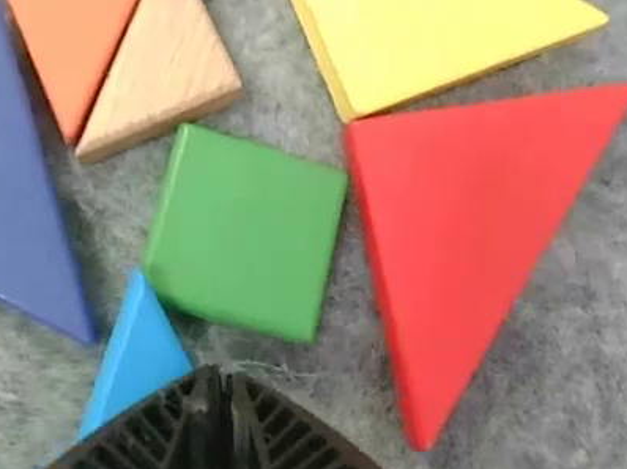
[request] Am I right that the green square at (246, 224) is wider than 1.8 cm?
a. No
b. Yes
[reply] b.
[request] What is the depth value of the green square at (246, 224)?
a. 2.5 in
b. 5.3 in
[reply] b.
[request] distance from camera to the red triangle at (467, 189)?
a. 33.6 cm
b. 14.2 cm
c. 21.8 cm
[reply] b.
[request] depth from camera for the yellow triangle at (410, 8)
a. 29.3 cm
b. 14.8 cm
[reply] b.
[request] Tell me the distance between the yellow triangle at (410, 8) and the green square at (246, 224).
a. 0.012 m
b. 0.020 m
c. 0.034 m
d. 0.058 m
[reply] d.
